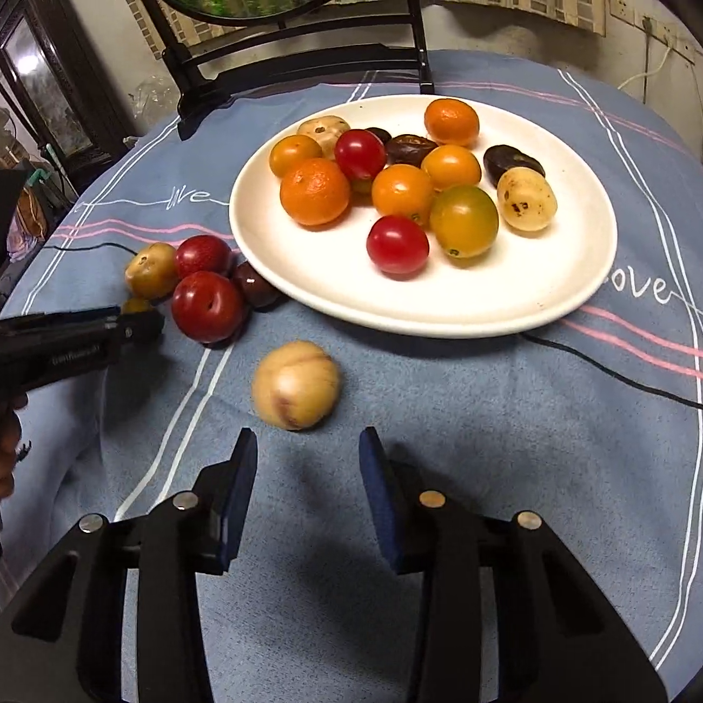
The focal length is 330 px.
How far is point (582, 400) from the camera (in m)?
0.12
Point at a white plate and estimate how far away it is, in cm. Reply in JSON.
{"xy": [557, 282], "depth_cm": 13.6}
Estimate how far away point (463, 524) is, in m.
0.07
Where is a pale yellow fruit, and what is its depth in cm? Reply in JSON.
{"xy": [297, 385], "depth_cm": 13.5}
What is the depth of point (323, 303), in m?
0.14
